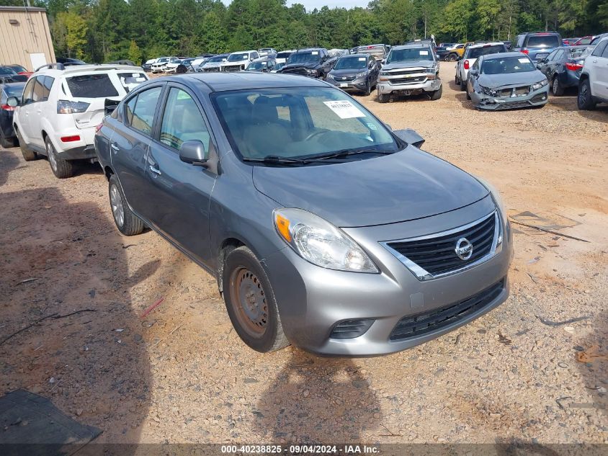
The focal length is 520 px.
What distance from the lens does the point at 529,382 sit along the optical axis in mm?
3171

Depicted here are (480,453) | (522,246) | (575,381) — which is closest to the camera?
(480,453)

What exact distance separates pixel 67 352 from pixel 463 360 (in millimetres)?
2736

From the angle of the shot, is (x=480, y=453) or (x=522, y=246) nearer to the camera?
(x=480, y=453)

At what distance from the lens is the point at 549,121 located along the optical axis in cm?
1239

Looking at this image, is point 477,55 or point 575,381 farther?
point 477,55

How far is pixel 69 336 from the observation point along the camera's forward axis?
12.7 feet

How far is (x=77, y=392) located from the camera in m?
3.21

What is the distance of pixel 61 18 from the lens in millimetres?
75475

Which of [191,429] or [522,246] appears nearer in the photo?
[191,429]

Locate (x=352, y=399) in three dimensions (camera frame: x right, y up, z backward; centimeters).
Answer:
(29, -102, -309)

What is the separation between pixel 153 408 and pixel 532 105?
13.8 meters

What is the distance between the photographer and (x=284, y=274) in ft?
9.73

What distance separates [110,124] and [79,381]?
318 cm

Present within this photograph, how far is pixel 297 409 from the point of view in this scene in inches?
119

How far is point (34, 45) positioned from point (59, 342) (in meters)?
41.9

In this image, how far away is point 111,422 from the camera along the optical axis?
116 inches

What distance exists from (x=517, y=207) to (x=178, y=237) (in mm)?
4174

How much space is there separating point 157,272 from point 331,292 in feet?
8.60

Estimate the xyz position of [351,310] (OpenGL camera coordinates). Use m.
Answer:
(0.26, -0.45, -2.87)

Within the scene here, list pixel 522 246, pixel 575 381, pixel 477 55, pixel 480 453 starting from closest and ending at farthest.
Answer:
pixel 480 453 < pixel 575 381 < pixel 522 246 < pixel 477 55

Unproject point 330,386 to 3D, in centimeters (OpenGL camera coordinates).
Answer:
(16, -98, -321)

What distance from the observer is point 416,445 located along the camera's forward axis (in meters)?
2.72
